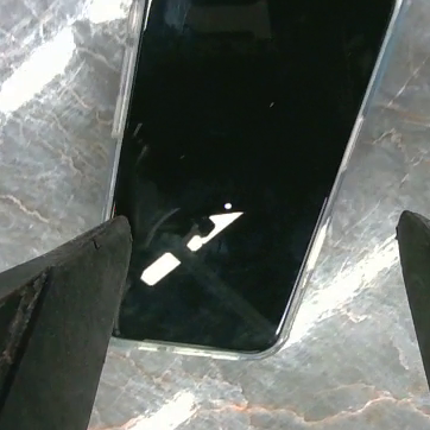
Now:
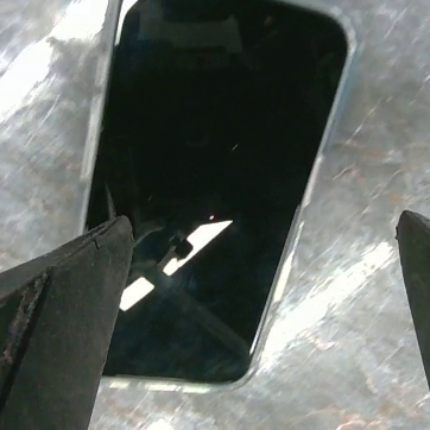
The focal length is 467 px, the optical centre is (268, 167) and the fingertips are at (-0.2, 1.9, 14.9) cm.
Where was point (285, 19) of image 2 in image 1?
out of view
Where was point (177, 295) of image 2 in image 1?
[201, 270]
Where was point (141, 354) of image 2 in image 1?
[171, 318]
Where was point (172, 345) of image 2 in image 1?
[202, 310]
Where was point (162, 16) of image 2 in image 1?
out of view
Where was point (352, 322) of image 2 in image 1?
[386, 295]
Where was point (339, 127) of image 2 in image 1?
[380, 88]
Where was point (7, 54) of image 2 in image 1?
[40, 2]
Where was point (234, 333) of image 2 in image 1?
[257, 311]
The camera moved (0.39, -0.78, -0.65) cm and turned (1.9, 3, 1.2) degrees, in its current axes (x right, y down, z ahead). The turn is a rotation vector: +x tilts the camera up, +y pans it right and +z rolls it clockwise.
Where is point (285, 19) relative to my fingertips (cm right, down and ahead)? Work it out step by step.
In image 1: out of view, so can't triangulate
Depth by eye ≈ 14.5 cm
Right of the camera = (x - centre x) · depth / focal length = (285 - 268) · 14.5 / 467 = 0.5 cm
Down from the camera = (y - centre y) · depth / focal length = (19 - 167) · 14.5 / 467 = -4.6 cm
Offset = (right, down, depth) - fingertips = (0.5, -4.6, 14.5) - (-0.2, 1.9, 14.9) = (0.7, -6.5, -0.4) cm
Between the fingers? no
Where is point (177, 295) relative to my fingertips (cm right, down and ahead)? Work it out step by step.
In image 1: (201, 270)
Lens distortion: small
With the camera's turn undone = (201, 270) rotated by (-1.9, -3, -1.2) degrees = (178, 289)
Parallax in y = 289 - 295 = -6 px, too small to triangulate
Depth by eye ≈ 17.0 cm
Right of the camera = (x - centre x) · depth / focal length = (177 - 268) · 17.0 / 467 = -3.3 cm
Down from the camera = (y - centre y) · depth / focal length = (295 - 167) · 17.0 / 467 = 4.7 cm
Offset = (right, down, depth) - fingertips = (-3.3, 4.7, 17.0) - (-0.2, 1.9, 14.9) = (-3.1, 2.8, 2.1) cm
Between the fingers? no
